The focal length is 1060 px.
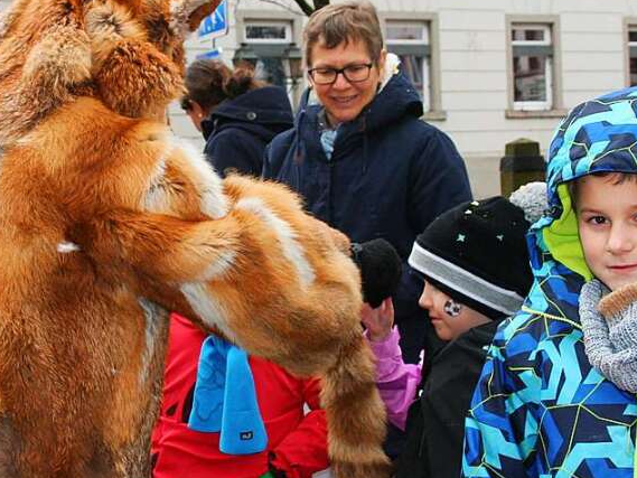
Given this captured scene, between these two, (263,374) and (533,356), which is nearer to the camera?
(533,356)

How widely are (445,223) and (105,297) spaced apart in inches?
33.2

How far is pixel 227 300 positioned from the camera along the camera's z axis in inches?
78.0

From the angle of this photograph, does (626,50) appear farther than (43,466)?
Yes

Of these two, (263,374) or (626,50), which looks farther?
(626,50)

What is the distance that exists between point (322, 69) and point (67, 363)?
1.37 m

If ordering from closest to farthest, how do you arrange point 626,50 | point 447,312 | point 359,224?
point 447,312 → point 359,224 → point 626,50

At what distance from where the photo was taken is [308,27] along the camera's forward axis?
10.3 ft

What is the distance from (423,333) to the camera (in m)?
3.11

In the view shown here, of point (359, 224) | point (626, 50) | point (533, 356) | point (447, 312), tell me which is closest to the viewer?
point (533, 356)

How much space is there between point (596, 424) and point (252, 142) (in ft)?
7.68

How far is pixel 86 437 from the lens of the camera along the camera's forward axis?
79.2 inches

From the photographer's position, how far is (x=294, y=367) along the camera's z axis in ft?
6.95

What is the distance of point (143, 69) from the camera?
2.05 metres

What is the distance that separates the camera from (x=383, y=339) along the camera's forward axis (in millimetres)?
2782

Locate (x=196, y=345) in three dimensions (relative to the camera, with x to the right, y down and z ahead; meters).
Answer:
(-0.32, 0.28, 2.81)

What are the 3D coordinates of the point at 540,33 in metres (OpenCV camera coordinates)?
(4.23, -3.93, 20.17)

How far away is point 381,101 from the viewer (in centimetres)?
311

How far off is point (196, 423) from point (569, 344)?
1.15 meters

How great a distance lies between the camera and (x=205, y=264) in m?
1.95

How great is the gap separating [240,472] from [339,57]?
1.19 metres

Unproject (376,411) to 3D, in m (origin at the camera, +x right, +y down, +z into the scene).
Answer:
(0.14, 0.43, 2.66)

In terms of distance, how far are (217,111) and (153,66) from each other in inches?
76.7
